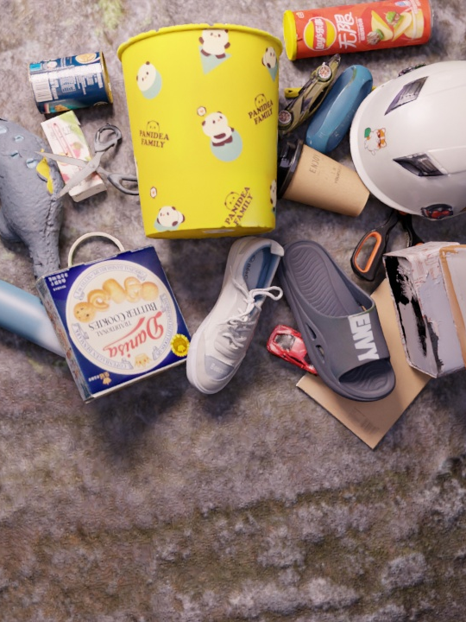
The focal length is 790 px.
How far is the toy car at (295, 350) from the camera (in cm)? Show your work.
Edge pixels: (266, 346), (317, 372)
True size across the view ≈ 8.3 cm
Size in pixels = √((317 − 266)² + (372 − 346)²) = 57 px
Distance from the camera = focal length × true size / size in pixels = 790 × 8.3 / 57 = 115.0 cm
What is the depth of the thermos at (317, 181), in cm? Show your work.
Edge pixels: (277, 167), (369, 192)
True size across the view ≈ 14.1 cm
Size in pixels = √((369 − 277)² + (192 − 167)²) = 95 px
Distance from the camera = focal length × true size / size in pixels = 790 × 14.1 / 95 = 117.3 cm
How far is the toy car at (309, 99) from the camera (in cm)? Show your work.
Edge pixels: (338, 54), (280, 133)
True size across the view ≈ 14.5 cm
Size in pixels = √((338 − 280)² + (133 − 54)²) = 98 px
Distance from the camera = focal length × true size / size in pixels = 790 × 14.5 / 98 = 116.9 cm
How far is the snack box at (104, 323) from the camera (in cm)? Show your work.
Edge pixels: (92, 261), (139, 380)
True size across the view ≈ 18.0 cm
Size in pixels = √((139 − 92)² + (380 − 261)²) = 128 px
Distance from the camera = focal length × true size / size in pixels = 790 × 18.0 / 128 = 111.1 cm
